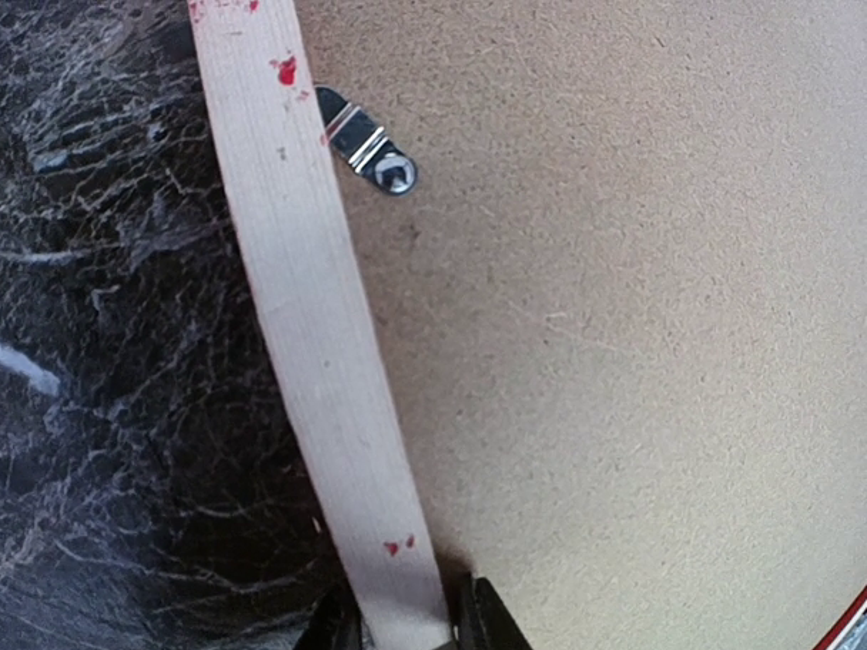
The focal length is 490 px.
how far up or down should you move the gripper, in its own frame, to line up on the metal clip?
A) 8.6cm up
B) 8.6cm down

A

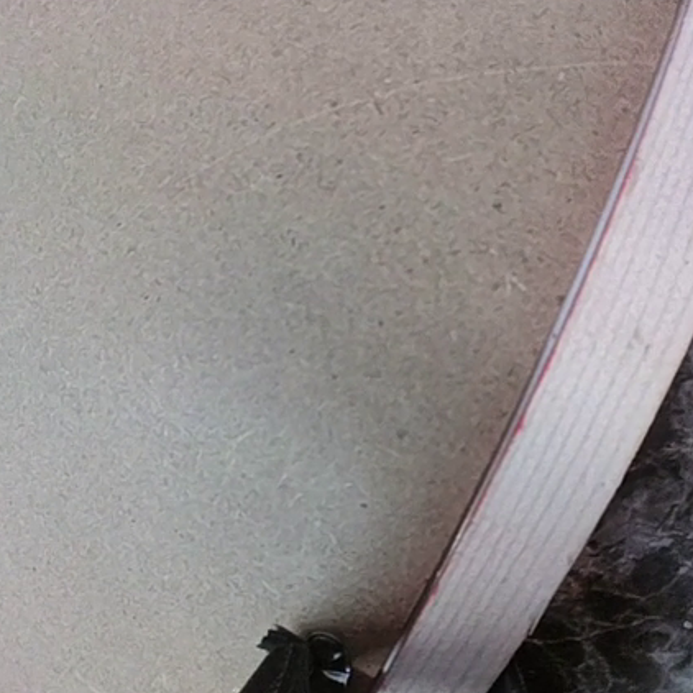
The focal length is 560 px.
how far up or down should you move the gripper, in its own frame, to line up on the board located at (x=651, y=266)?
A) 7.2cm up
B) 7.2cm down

A

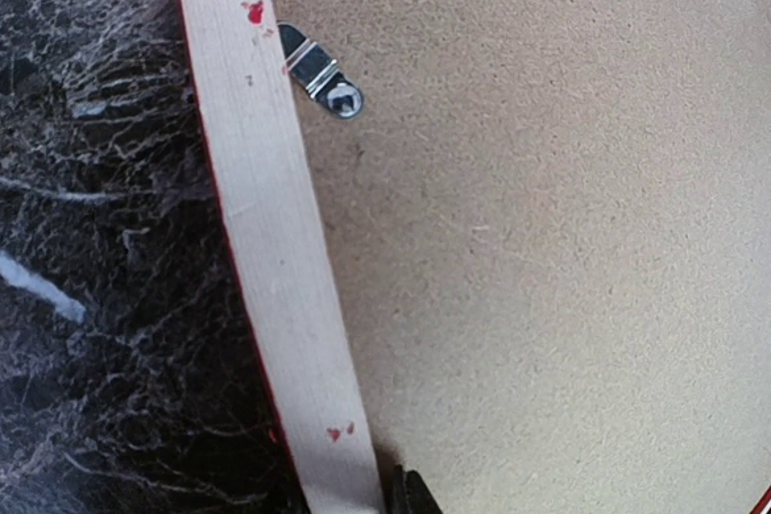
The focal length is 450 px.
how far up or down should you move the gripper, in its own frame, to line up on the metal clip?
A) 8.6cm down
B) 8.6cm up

B

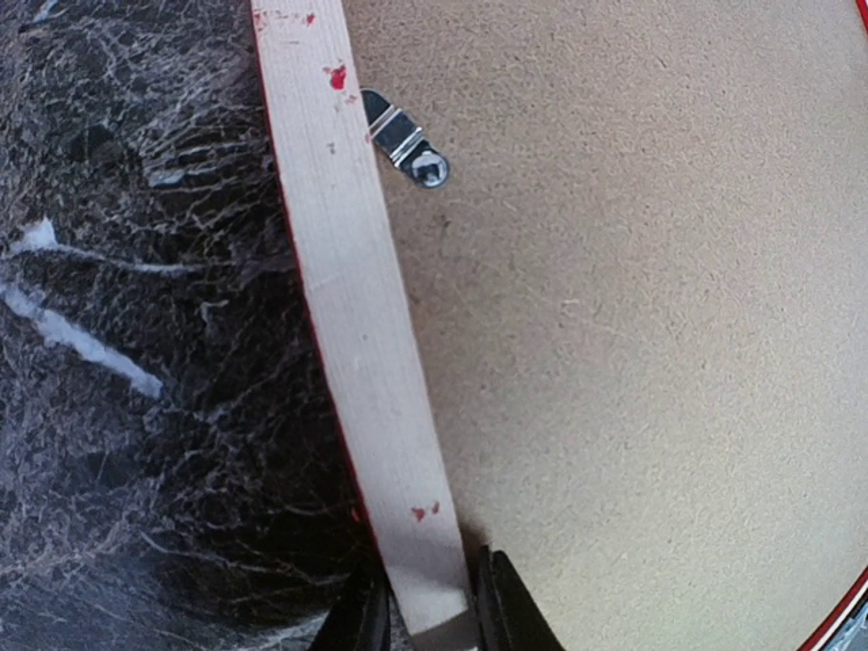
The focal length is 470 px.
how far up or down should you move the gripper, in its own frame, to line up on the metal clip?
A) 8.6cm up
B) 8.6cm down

A

